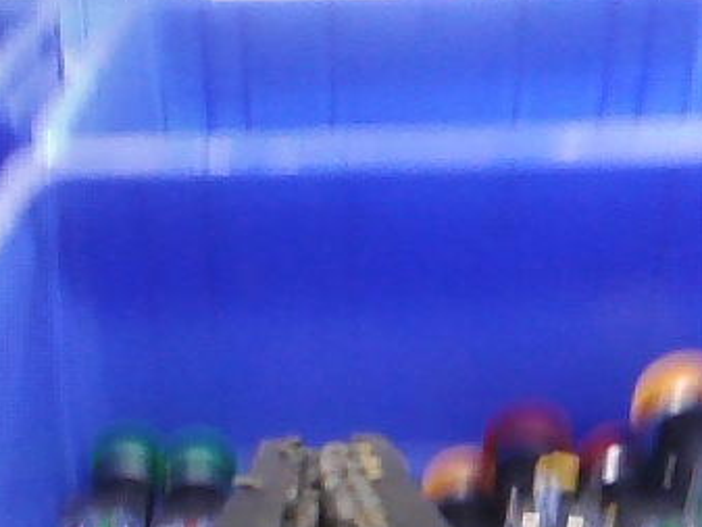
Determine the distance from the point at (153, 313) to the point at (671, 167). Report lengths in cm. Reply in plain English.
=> Straight-line distance, the point at (153, 313) to the point at (671, 167): 23.5 cm.
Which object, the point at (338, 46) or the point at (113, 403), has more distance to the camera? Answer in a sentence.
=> Of the pair the point at (338, 46) and the point at (113, 403), the one farther out is the point at (338, 46).
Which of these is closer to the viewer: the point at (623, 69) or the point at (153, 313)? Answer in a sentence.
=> In the depth comparison of the point at (623, 69) and the point at (153, 313), the closer one is the point at (153, 313).
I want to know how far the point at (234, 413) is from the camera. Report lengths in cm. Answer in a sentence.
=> The estimated depth of the point at (234, 413) from the camera is 48.5 cm.
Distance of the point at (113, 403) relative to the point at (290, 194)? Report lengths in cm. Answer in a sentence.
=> From the point at (290, 194) to the point at (113, 403) it is 13.2 cm.
